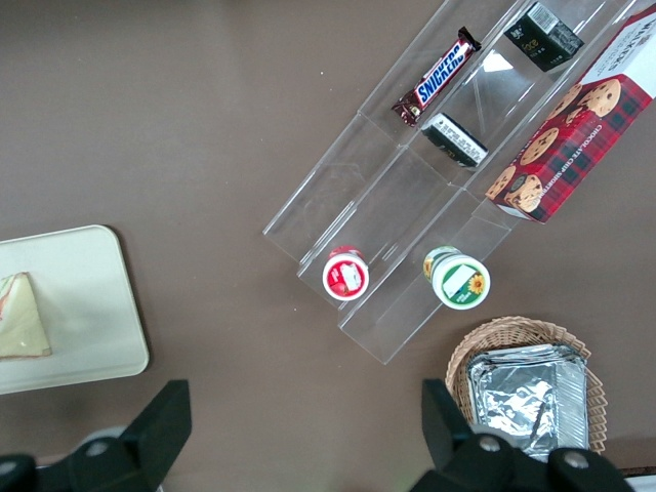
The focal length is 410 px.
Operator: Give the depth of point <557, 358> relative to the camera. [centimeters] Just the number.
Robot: 57.3
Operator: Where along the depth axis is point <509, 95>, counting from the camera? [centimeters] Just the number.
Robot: 56.4
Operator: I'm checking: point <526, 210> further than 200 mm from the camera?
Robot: Yes
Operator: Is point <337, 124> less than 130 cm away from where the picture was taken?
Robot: Yes
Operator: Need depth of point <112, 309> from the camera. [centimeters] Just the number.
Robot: 65.3
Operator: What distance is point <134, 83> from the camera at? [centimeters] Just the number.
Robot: 58.4
